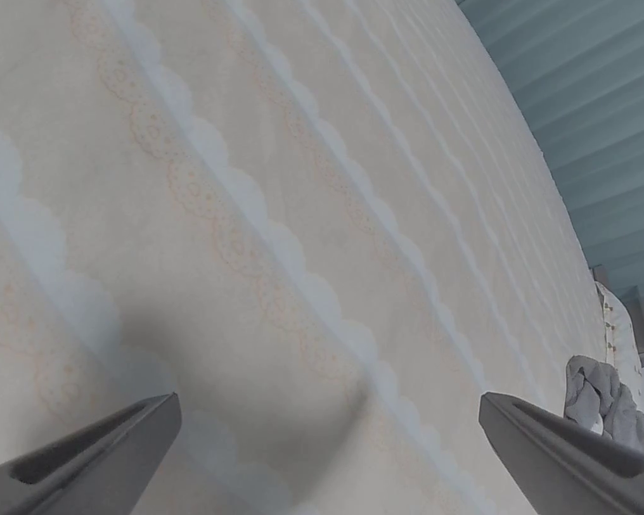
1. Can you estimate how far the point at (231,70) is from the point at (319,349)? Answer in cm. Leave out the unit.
14.4
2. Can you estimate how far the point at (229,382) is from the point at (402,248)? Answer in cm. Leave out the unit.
13.5
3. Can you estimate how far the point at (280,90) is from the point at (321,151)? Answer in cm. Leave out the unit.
4.2
